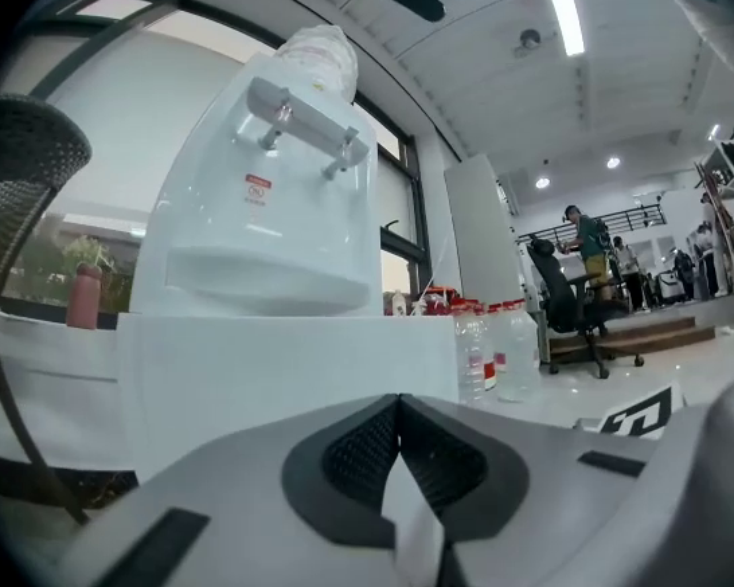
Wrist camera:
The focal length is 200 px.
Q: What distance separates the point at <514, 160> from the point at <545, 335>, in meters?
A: 2.538 m
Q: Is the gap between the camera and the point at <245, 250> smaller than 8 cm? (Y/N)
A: N
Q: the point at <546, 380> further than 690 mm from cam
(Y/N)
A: Y
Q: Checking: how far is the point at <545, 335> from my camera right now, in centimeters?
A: 120.3 cm
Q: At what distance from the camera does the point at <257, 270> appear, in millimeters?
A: 170 mm
